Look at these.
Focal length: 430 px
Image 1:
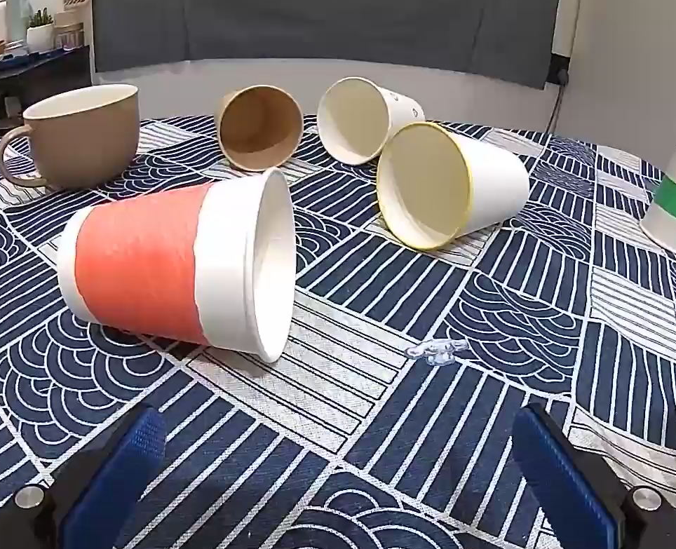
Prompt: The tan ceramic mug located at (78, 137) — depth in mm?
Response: 259

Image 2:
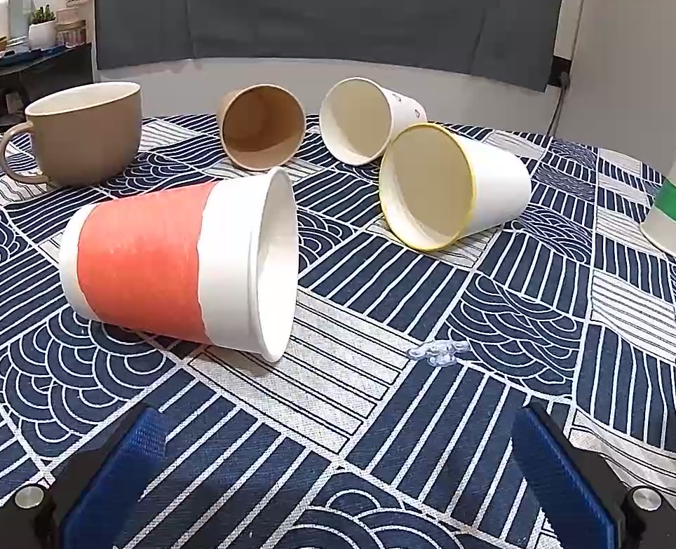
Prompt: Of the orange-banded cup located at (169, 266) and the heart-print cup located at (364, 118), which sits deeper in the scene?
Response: heart-print cup

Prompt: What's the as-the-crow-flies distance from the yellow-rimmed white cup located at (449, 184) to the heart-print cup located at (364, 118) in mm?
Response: 144

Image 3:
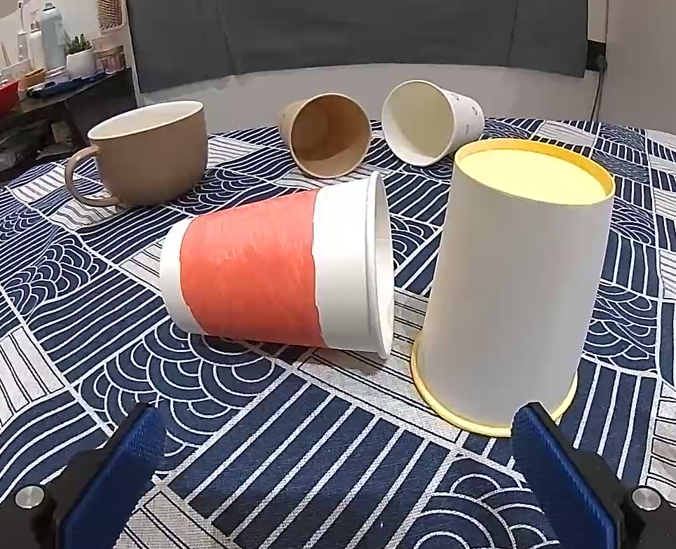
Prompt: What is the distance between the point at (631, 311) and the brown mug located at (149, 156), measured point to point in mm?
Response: 330

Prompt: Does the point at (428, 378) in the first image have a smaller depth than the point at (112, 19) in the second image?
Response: yes

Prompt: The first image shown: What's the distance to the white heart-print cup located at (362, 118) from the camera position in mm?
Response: 350

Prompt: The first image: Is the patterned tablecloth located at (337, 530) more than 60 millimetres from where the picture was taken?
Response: yes

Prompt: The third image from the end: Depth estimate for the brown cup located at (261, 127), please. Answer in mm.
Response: 351

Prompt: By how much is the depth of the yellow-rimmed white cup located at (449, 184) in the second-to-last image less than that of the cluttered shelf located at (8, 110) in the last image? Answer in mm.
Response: 424

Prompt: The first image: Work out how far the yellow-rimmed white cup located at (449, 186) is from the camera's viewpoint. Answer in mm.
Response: 239

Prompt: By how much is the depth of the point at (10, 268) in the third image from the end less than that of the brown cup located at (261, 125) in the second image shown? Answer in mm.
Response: 143

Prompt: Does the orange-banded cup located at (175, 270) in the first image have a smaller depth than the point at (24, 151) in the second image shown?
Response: yes

